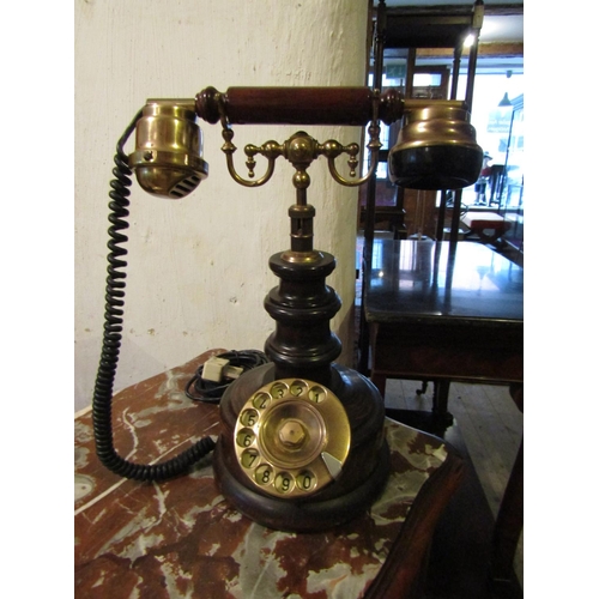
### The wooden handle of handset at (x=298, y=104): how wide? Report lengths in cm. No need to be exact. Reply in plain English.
The real-world width of the wooden handle of handset at (x=298, y=104) is close to 3 cm.

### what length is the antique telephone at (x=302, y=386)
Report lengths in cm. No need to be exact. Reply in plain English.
Based on the photo, the length of the antique telephone at (x=302, y=386) is estimated at 35 cm.

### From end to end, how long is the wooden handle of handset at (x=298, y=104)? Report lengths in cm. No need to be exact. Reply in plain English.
In real life, the wooden handle of handset at (x=298, y=104) is about 16 cm long.

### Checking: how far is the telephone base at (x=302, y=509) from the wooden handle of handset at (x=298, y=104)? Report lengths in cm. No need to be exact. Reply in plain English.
In the real scene, the telephone base at (x=302, y=509) and the wooden handle of handset at (x=298, y=104) are separated by 31 cm, point to point.

